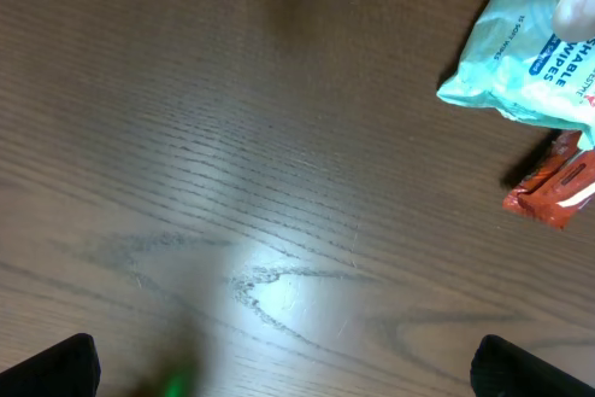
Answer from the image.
Whether the teal packet at (549, 80) is to the gripper's right. Yes or no?
yes
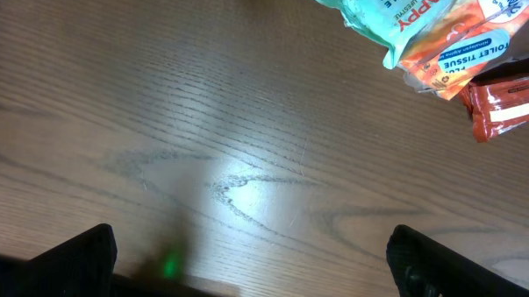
Whether the teal packet at (387, 8) is to the gripper's right. Yes or no?
yes
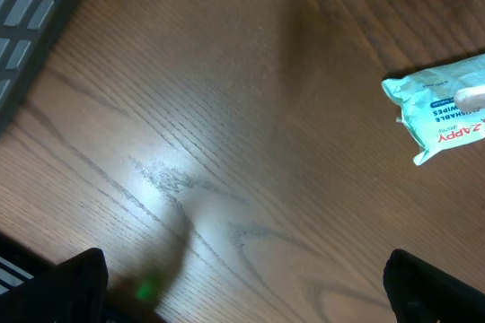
Whether the wipes packet at (479, 81) is to the gripper's right. Yes or no?
yes
